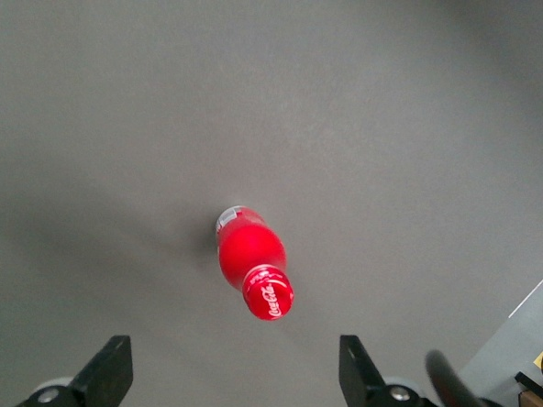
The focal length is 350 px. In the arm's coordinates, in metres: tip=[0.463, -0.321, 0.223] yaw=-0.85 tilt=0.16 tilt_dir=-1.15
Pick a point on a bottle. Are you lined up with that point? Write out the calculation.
Bottle: at (250, 249)
Going straight down, the gripper lands at: (218, 269)
Gap right in the image ≈ 0.020 m
Gap up in the image ≈ 0.020 m
Image right, in the arm's axes = (cos(yaw), sin(yaw)) = (cos(-0.85), sin(-0.85)) = (0.660, -0.751)
Image up, in the arm's axes = (-sin(yaw), cos(yaw)) = (0.751, 0.660)
Move = gap right × image right + gap up × image up = 0.020 × (0.660, -0.751) + 0.020 × (0.751, 0.660) = (0.028, -0.002) m
Target = tip + move = (0.463, -0.321) + (0.028, -0.002) = (0.491, -0.323) m
Distance to move = √(0.028² + (-0.002)²) = 0.028 m
Lined up (within 0.02 m)? 0.028 ≥ 0.02, so no
